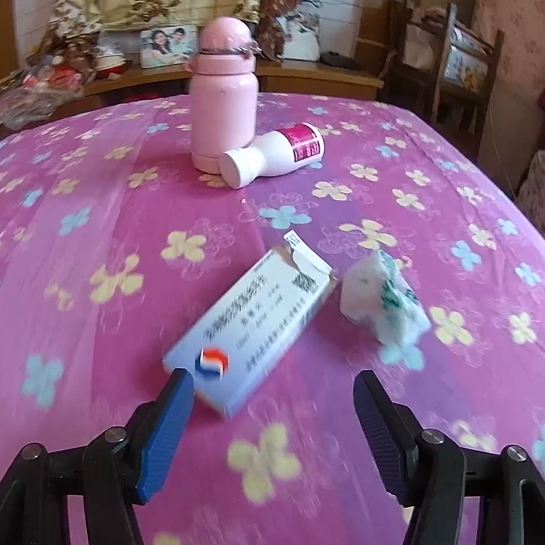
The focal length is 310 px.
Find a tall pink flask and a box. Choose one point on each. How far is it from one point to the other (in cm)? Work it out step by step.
Tall pink flask: pixel (223, 91), depth ~ 23.4 cm
Box: pixel (234, 346), depth ~ 16.4 cm
Offset across the image ~ 22.0 cm
Depth offset = 23.4 - 16.4 = 7.0 cm
Distance = sqrt(offset across the image**2 + depth offset**2) = sqrt(22.0**2 + 7.0**2) = 23.1 cm
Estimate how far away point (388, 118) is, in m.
0.519
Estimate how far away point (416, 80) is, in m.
1.036
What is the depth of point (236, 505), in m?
0.129
